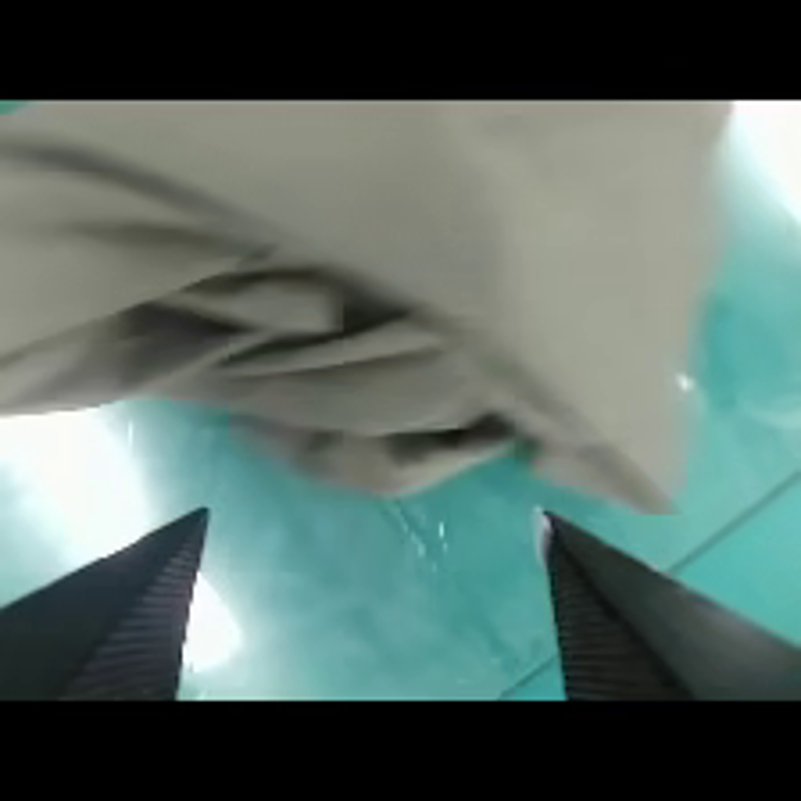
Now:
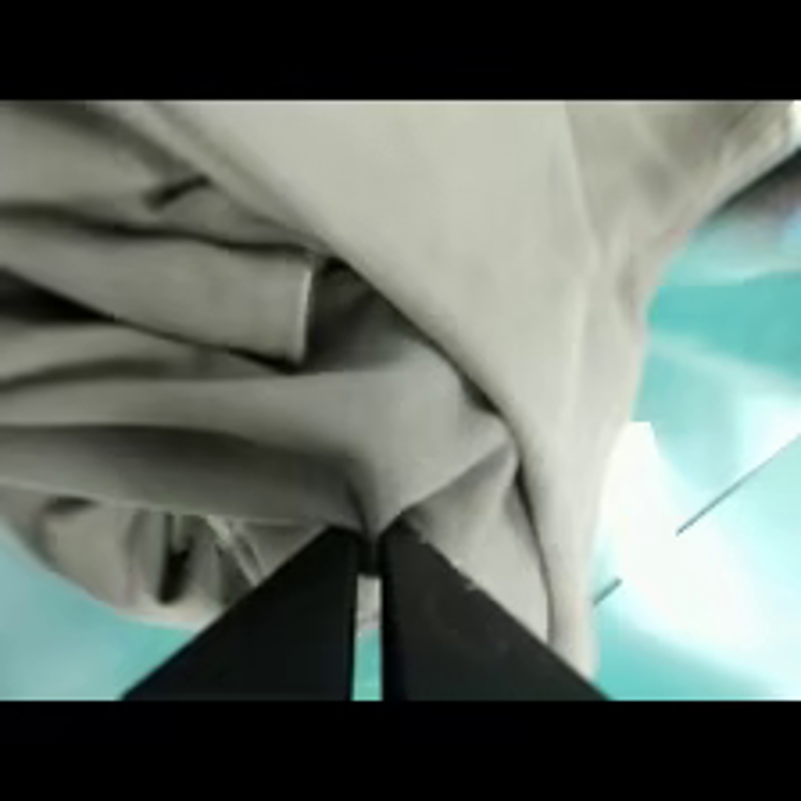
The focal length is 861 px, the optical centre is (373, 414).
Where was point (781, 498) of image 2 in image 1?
out of view
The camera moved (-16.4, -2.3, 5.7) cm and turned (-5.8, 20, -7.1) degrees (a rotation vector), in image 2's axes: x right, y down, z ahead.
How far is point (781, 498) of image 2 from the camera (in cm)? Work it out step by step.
In image 1: out of view, so can't triangulate
Depth by eye ≈ 47.8 cm
